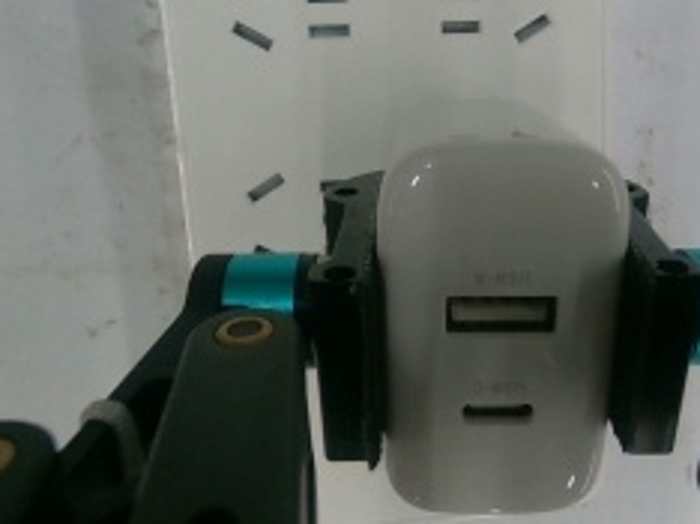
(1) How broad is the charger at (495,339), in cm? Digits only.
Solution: 3.0
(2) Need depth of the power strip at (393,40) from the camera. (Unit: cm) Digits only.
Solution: 12.5
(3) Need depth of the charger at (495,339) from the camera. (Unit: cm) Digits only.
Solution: 8.5
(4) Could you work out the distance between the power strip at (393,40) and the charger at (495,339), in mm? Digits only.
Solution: 68
